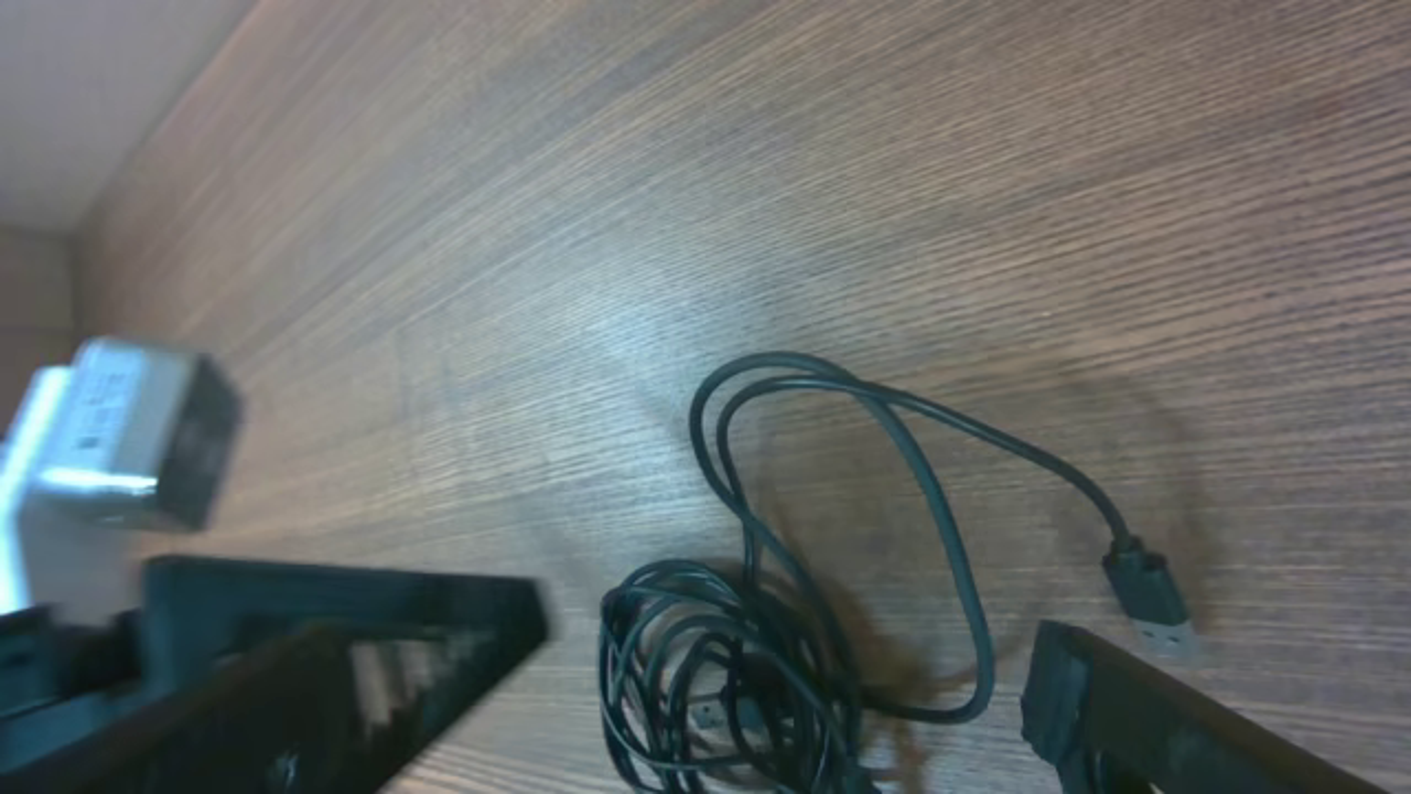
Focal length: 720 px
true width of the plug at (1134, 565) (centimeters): 1.3
